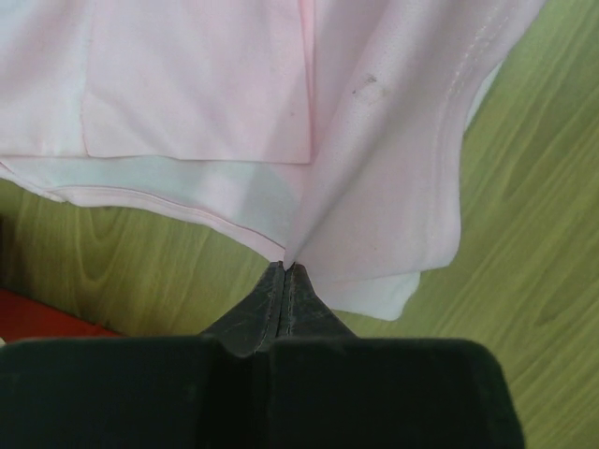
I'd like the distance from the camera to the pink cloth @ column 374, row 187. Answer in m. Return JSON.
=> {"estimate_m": 0.186}
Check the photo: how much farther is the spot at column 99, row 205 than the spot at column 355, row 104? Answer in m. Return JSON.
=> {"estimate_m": 0.063}
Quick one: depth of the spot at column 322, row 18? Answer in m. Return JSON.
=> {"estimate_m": 0.176}
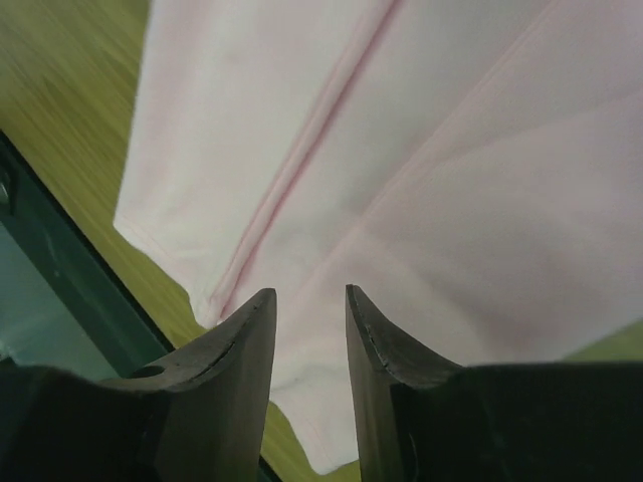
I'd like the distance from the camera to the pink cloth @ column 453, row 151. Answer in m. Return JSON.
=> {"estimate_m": 0.150}
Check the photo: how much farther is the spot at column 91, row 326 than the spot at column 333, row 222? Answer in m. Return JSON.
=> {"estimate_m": 0.250}
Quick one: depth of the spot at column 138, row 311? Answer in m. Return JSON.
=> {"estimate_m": 0.368}
